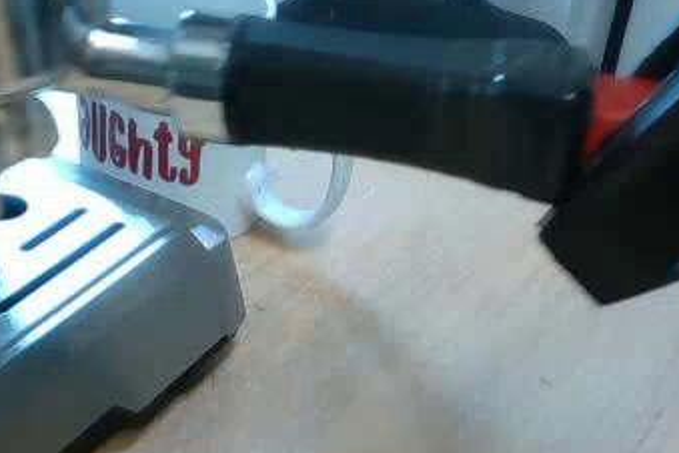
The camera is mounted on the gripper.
Find the true width of the glossy dark handle seen at (x=489, y=113).
Answer: 24 millimeters
Please give distance of the glossy dark handle seen at (x=489, y=113) from the white ceramic mug seen at (x=135, y=145).
Answer: 286 millimeters
The glossy dark handle seen at (x=489, y=113), length end to end?
Answer: 73 millimeters
